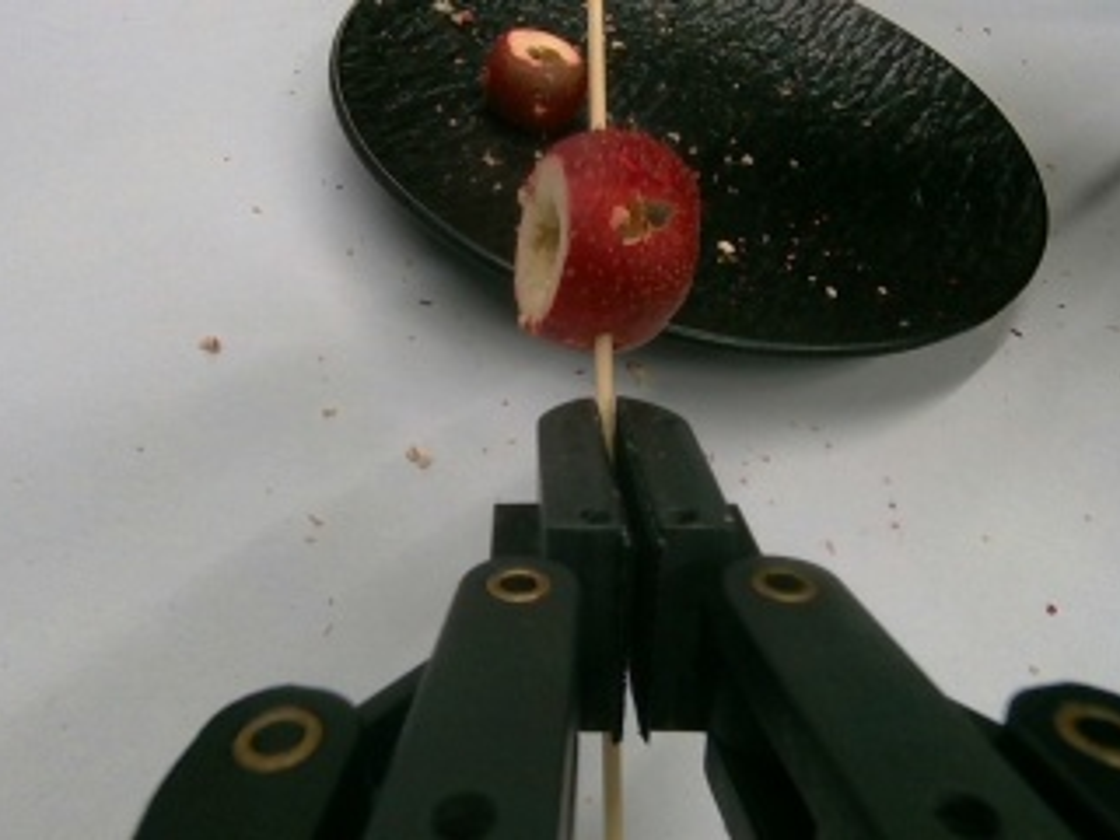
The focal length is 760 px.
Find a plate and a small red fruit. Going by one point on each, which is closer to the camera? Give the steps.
Plate: pixel (876, 208), depth ≈ 22.1 cm
Small red fruit: pixel (607, 197), depth ≈ 8.5 cm
Comparison: 8.5 < 22.1
Closer: small red fruit
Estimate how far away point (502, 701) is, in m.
0.055
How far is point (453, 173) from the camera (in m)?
0.193
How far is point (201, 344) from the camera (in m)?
0.169
